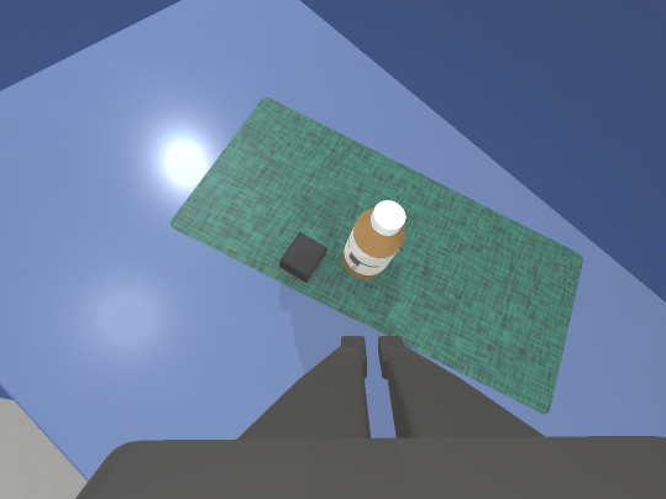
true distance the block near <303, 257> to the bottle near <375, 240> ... 0.09 meters
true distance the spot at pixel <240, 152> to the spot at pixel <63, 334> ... 0.26 meters
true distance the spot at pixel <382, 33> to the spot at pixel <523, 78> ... 0.63 meters
